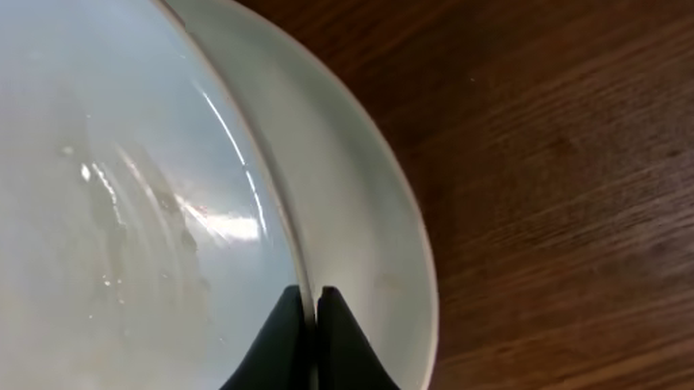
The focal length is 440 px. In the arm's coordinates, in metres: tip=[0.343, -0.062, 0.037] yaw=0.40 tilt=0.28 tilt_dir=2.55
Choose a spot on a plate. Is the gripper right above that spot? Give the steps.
Plate: pixel (361, 233)
Spot straight below the gripper: (334, 226)
Error right in the picture ≈ 0.009 m
Error up in the picture ≈ -0.003 m
Picture right, in the arm's axes = (cos(yaw), sin(yaw)) = (cos(0.40), sin(0.40)) = (0.921, 0.389)
Picture up, in the arm's axes = (-sin(yaw), cos(yaw)) = (-0.389, 0.921)
Move = error right · picture right + error up · picture up = 0.009 · (0.921, 0.389) + (-0.003) · (-0.389, 0.921) = (0.009, 0.001) m
New position = tip + move = (0.343, -0.062) + (0.009, 0.001) = (0.352, -0.061) m
Length of the move = √(0.009² + 0.001²) = 0.009 m
Lined up (within 0.02 m)? 0.009 < 0.02, so yes
